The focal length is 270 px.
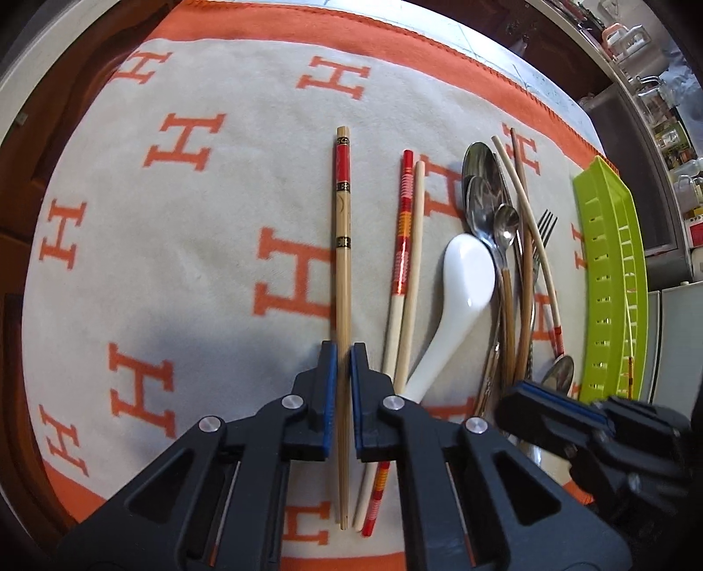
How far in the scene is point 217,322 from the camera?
11.6 centimetres

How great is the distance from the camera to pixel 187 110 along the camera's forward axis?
127mm

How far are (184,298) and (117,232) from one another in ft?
0.197

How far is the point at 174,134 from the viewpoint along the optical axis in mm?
123

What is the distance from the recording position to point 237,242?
12.4 cm

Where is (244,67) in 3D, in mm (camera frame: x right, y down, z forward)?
(-70, -148, 139)

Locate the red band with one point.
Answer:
(342, 162)

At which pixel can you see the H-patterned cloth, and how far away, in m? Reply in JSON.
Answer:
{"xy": [185, 246], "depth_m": 0.117}

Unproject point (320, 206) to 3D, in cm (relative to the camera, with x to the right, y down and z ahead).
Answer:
(-1.2, -3.6, 13.5)

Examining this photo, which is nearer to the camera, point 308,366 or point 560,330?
point 308,366

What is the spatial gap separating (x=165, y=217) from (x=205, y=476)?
4.87 inches

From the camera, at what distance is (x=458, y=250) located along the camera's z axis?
0.138 m

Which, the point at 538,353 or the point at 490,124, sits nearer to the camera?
the point at 538,353

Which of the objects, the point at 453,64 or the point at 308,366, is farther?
the point at 453,64

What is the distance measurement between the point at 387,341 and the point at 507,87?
0.287 metres

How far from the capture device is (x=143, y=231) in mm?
113

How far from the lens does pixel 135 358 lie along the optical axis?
0.103 m

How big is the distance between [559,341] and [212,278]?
0.752 feet

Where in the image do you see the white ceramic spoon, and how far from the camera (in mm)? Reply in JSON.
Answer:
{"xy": [461, 289], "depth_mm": 127}

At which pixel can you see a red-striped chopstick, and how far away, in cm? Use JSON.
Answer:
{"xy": [401, 246], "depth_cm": 13.9}

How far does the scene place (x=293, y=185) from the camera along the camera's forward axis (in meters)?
0.133
